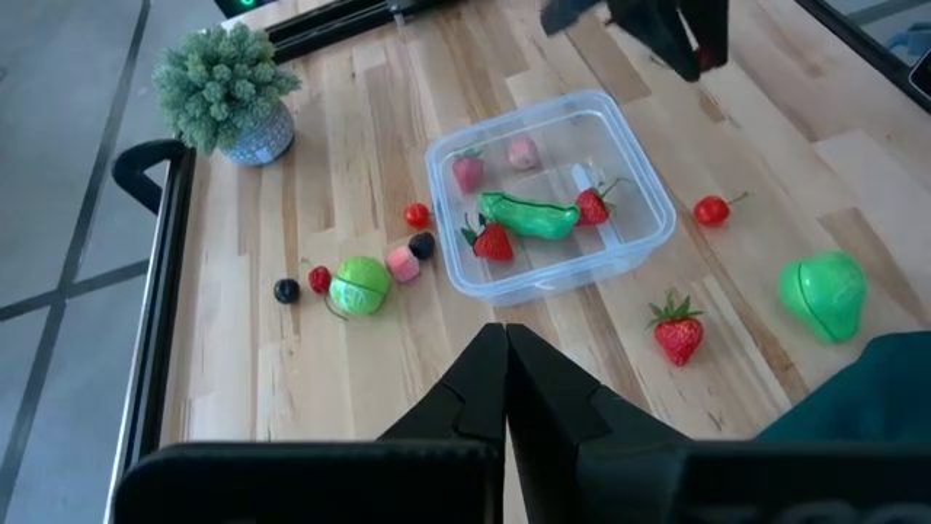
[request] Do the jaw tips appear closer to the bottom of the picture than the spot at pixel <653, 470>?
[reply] no
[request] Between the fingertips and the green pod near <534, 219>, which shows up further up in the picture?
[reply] the green pod near <534, 219>
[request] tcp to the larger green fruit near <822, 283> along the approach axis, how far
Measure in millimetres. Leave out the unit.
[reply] 185
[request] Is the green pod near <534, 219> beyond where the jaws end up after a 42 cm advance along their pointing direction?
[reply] no
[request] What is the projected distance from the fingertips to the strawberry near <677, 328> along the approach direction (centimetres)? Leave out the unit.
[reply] 19.8
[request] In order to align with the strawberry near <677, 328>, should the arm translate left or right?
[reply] right
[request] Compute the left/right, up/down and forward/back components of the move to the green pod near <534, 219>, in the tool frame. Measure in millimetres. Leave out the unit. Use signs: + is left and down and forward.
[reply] [-45, 45, 301]
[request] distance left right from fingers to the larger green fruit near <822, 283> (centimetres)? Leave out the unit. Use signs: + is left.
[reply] -21.8
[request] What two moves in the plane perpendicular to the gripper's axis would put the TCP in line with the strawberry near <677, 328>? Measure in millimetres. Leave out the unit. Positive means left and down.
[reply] [-134, 97]
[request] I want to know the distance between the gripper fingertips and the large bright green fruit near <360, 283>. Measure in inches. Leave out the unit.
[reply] 12.3
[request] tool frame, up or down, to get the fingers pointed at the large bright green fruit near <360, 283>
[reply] down
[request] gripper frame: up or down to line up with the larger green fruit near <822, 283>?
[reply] down
